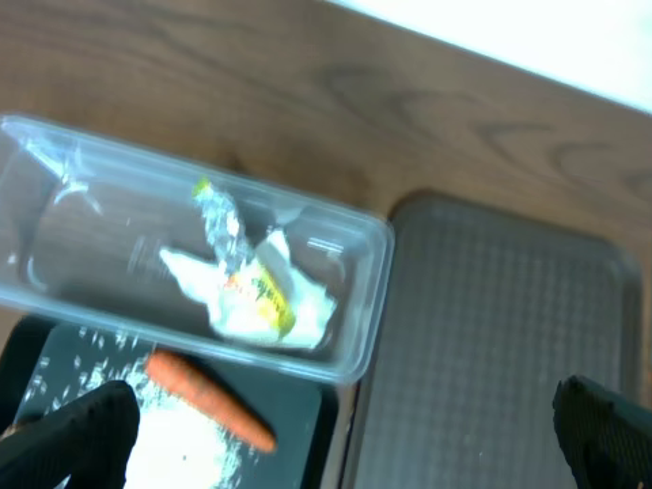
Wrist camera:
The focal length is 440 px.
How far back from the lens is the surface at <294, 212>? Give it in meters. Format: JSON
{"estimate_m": 0.379}

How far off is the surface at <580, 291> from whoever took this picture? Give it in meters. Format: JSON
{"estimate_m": 0.478}

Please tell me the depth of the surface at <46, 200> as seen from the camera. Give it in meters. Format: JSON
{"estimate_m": 0.418}

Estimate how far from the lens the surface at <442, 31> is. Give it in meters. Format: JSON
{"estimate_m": 0.516}

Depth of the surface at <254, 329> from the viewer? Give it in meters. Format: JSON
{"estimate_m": 0.394}

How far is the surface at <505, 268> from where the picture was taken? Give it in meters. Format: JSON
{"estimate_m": 0.471}

